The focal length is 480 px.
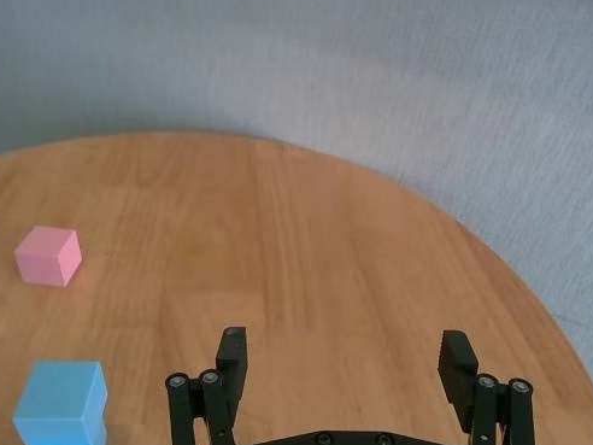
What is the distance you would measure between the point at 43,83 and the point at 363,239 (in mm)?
503

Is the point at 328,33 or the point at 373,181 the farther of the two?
the point at 373,181

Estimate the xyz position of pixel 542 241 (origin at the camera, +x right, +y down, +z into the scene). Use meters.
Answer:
(0.263, 0.021, 0.497)

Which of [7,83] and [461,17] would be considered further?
[7,83]

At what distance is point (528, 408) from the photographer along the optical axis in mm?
132

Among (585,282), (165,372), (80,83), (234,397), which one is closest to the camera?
(234,397)

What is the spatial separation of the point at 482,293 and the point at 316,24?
0.979 feet

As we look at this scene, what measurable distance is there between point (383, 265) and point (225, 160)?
0.21 meters

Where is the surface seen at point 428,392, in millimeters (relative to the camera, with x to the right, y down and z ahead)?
(87, 112, 312)

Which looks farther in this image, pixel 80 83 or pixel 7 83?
pixel 7 83

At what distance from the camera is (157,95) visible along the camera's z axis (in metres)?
0.59

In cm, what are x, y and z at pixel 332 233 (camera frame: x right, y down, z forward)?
(3.3, 1.0, 43.2)

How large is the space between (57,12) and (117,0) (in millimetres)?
98

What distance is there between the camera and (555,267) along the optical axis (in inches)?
19.96

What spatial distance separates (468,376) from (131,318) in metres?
0.25

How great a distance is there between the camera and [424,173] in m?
0.51

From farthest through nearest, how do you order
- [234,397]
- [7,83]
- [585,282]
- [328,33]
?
[7,83] > [585,282] > [328,33] > [234,397]

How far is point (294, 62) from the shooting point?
0.50 meters

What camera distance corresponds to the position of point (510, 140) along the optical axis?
0.45 meters

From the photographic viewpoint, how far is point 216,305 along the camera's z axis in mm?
353

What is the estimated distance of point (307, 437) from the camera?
0.12 m

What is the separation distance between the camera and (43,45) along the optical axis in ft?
2.01

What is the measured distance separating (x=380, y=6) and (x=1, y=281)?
389mm
